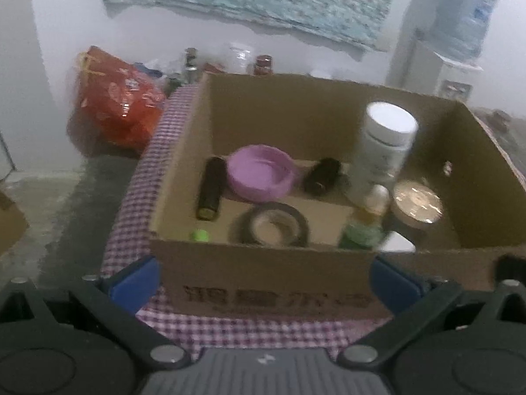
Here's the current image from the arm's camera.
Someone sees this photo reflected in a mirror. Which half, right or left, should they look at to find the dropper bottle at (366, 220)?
left

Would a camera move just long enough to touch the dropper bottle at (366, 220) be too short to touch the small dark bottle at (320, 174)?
yes

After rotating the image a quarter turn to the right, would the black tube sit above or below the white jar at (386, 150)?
above

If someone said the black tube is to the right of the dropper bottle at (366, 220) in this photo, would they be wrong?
yes

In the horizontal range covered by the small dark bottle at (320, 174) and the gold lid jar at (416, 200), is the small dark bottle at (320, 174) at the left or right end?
left

